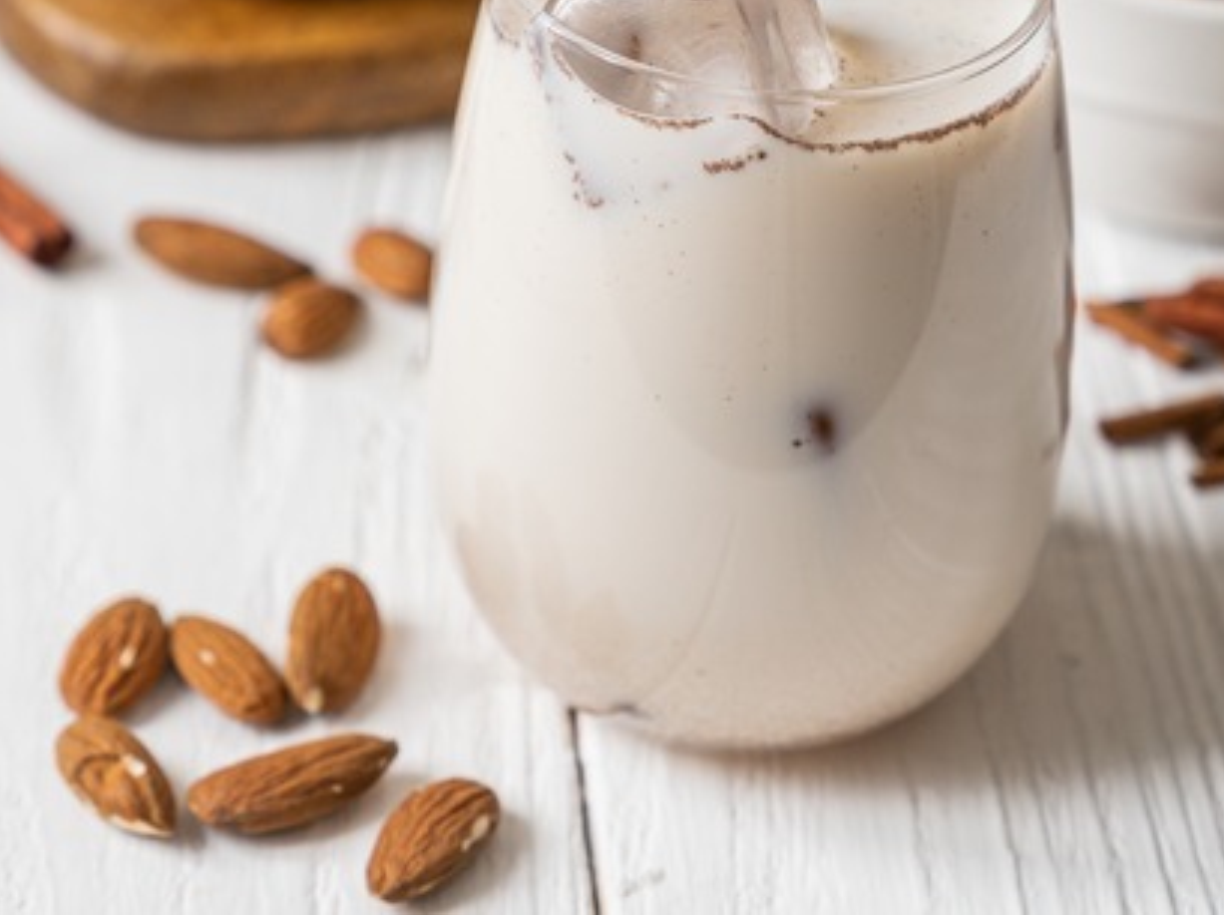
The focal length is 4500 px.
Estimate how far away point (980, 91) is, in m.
0.517
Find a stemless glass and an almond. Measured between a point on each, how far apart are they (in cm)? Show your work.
Stemless glass: at (746, 348), depth ≈ 52.6 cm
Almond: at (291, 784), depth ≈ 56.9 cm
Difference in the image plane ≈ 7.7 cm
Depth difference = 56.9 - 52.6 = 4.3 cm
Total distance = √(difference in the image plane² + depth difference²) = √(7.7² + 4.3²) = 8.8 cm
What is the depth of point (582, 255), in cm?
52.9
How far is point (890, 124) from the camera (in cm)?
51.5
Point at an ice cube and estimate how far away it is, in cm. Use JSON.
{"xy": [698, 34], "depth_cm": 51.3}
